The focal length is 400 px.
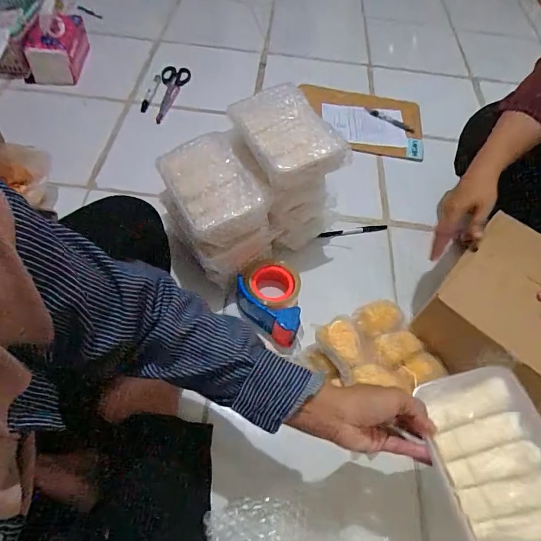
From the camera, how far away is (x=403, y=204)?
1013mm

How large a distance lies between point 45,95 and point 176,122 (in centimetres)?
34.4

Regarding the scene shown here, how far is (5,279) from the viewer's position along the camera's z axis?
24.7 centimetres

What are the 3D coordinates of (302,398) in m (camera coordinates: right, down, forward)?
(0.031, 0.125, 0.385)

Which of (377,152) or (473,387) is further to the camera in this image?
(377,152)

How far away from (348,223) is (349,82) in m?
0.684

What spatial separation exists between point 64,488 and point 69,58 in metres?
0.981

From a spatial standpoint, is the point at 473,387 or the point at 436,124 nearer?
the point at 473,387

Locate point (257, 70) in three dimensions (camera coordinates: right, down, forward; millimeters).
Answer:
(-39, -618, 1226)

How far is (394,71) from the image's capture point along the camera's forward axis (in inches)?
48.49

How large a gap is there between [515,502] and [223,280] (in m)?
0.468

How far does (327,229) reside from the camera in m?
0.790

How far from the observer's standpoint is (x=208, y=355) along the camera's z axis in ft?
1.300

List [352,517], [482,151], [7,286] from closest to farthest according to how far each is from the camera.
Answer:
[7,286], [352,517], [482,151]

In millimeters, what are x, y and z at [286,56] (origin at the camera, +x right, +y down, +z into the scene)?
(49, -666, 1236)

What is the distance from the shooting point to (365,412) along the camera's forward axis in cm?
38.8

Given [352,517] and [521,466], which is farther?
[352,517]

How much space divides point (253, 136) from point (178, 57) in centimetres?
79.8

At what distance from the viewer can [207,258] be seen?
1.991 ft

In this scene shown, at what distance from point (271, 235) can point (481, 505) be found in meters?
0.432

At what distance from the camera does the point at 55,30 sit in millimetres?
1020

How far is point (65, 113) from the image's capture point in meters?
1.041

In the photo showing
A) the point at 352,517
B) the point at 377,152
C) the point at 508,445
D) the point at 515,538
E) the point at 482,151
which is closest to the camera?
the point at 515,538
